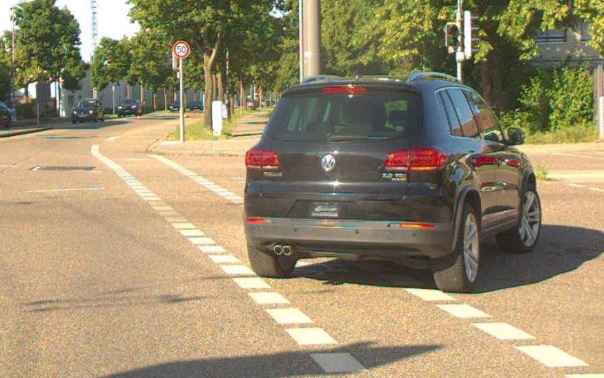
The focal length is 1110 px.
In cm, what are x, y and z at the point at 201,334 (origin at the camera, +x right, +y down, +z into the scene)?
(-64, 89, 720)

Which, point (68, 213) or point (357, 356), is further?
point (68, 213)

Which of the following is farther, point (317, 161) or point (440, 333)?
point (317, 161)

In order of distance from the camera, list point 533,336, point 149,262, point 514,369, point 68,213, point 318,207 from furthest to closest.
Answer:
1. point 68,213
2. point 149,262
3. point 318,207
4. point 533,336
5. point 514,369

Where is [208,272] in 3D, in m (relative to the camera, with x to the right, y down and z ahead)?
(-0.81, 0.69, 9.66)

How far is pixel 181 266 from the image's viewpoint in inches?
388

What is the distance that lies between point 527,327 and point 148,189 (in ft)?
36.4

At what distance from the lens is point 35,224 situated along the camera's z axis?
13015 millimetres

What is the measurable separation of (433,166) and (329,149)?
771mm

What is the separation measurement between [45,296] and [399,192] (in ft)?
9.05

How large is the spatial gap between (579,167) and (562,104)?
33.9ft

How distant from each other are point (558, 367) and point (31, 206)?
9.96 m

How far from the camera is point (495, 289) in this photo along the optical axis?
8.96 m

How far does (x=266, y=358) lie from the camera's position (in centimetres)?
660

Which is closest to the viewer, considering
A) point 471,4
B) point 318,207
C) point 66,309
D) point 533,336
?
point 533,336

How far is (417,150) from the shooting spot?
27.3 ft

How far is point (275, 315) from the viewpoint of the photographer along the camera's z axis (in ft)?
25.9

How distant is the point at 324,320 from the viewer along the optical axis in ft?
25.6

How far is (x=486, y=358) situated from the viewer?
6.72 metres

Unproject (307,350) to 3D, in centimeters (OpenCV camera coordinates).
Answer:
(3, 93, 690)

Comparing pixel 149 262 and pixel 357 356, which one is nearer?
pixel 357 356

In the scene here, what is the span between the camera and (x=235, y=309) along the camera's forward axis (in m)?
8.11

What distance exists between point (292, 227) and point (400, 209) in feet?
2.78
